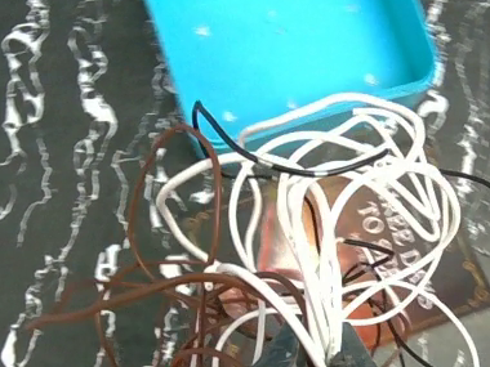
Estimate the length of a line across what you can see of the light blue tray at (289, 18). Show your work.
Physical size ≈ 20.6 cm
Edge pixels: (160, 39), (430, 39)
Size in the image = 430 − 160 = 270 px
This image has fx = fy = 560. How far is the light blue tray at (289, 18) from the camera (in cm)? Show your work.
Depth = focal length × physical size / size in the image = 560 × 20.6 / 270 = 42.7 cm
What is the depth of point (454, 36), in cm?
46.4
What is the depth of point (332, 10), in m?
0.449
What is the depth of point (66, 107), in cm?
41.8
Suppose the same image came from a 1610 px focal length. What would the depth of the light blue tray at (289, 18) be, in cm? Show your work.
Depth = focal length × physical size / size in the image = 1610 × 20.6 / 270 = 122.8 cm
